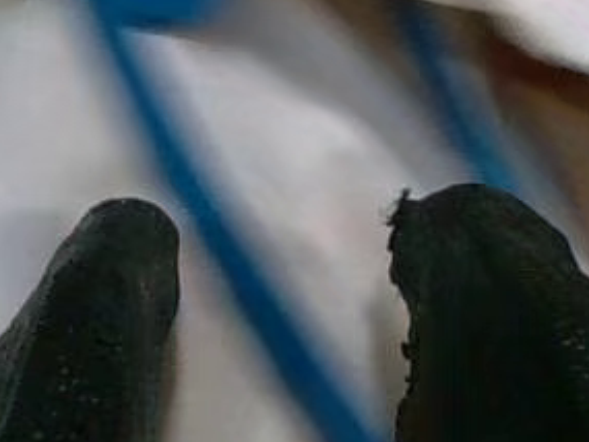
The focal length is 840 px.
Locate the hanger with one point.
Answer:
(182, 153)

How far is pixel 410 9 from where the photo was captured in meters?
0.158

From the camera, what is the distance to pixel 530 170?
6.37 inches

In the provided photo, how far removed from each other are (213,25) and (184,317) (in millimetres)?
58

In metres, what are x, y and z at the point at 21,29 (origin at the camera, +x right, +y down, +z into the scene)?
(-0.044, -0.031, 0.128)

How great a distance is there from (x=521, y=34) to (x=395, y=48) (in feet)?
0.082

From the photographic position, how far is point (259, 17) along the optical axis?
0.493 feet

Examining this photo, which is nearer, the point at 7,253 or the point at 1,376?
the point at 1,376

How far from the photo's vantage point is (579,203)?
0.537 feet

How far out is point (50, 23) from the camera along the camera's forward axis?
0.131m

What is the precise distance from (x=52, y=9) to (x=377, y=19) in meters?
0.061

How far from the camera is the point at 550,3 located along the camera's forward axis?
0.470 feet

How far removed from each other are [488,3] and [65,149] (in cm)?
7.3

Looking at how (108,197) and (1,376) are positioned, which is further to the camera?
(108,197)

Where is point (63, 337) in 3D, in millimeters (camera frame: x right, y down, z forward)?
(-21, 10, 74)

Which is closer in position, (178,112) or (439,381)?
(439,381)

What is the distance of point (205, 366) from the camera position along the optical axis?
0.114m

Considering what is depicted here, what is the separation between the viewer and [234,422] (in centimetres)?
11.2
